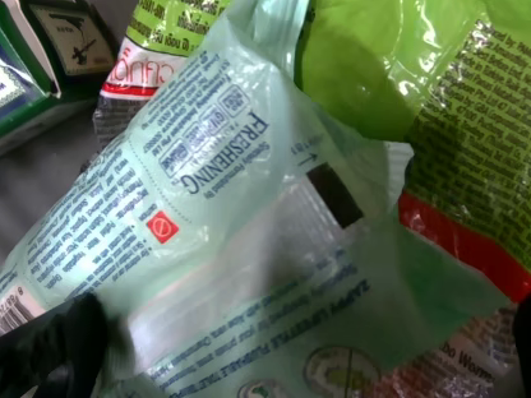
In the wrist camera view, aligning the jaws with the pale green packet @ (x=230, y=236) takes a move of 1 cm left and 3 cm up.
